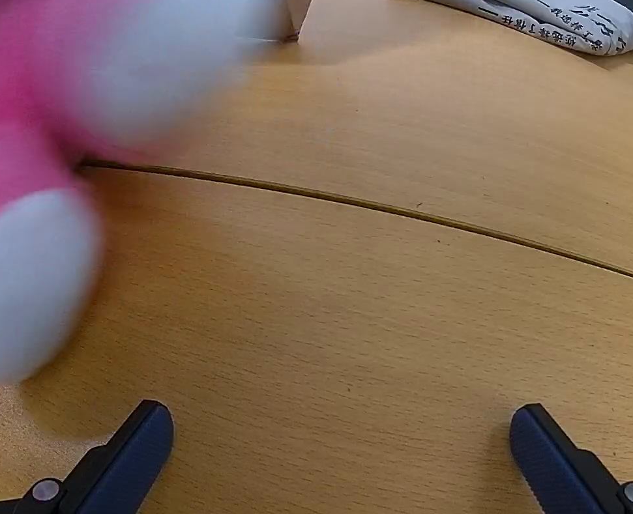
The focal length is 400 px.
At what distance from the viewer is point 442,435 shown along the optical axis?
0.390 feet

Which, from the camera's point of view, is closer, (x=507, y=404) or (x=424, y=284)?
(x=507, y=404)

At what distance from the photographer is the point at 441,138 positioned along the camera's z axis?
0.220 metres

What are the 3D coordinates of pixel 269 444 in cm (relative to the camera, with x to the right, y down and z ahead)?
(-1.6, 6.1, 12.0)

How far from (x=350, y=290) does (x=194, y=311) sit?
6.2 centimetres

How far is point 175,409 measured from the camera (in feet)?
0.421

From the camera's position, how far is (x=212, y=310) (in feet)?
0.504

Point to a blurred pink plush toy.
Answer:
(30, 130)

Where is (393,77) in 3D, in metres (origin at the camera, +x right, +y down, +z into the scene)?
(0.055, -0.133, 0.272)

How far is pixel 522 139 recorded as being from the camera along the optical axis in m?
0.222

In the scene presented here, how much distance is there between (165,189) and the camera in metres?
0.201

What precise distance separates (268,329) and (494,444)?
91 mm

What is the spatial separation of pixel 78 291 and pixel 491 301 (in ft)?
0.530

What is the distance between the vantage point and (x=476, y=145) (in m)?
0.216

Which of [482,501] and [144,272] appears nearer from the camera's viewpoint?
[482,501]

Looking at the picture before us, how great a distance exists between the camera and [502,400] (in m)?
0.125

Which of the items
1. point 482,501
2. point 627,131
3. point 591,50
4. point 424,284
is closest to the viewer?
point 482,501

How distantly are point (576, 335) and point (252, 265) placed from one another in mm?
139
